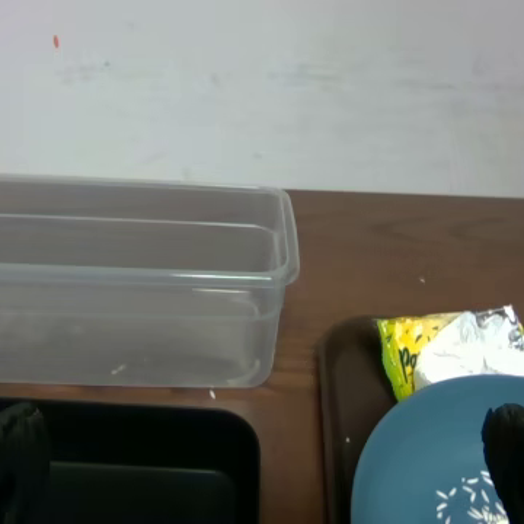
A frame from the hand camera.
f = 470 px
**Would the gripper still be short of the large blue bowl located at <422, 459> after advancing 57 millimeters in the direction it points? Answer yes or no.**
yes

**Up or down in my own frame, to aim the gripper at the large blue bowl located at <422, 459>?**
down

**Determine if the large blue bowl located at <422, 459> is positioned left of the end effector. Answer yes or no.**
no

